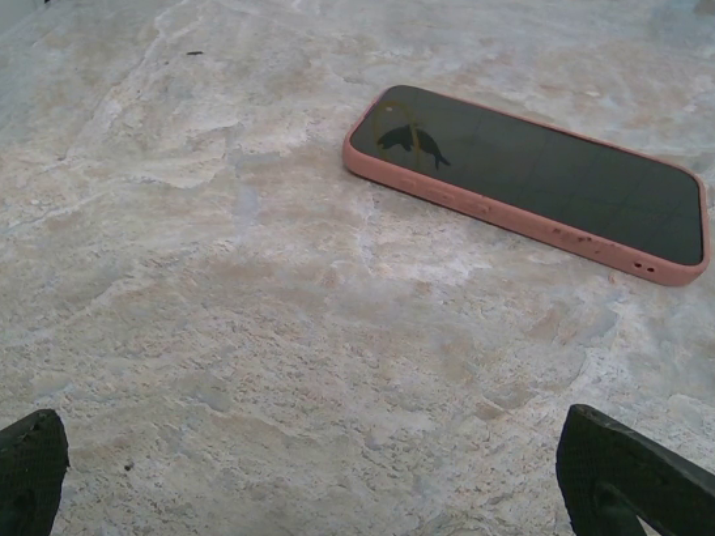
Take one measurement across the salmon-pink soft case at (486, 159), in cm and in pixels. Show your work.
Actual size ≈ 14.8 cm
Endpoints: (363, 116), (708, 239)
Size in pixels = √((708 - 363)² + (239 - 116)²) = 366 px
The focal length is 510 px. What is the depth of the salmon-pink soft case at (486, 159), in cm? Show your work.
Distance = focal length × actual size / size in pixels = 510 × 14.8 / 366 = 20.6 cm
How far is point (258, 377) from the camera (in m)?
0.157
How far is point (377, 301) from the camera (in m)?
0.180
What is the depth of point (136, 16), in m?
0.342
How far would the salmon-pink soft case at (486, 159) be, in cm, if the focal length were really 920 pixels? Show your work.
Distance = focal length × actual size / size in pixels = 920 × 14.8 / 366 = 37.2 cm
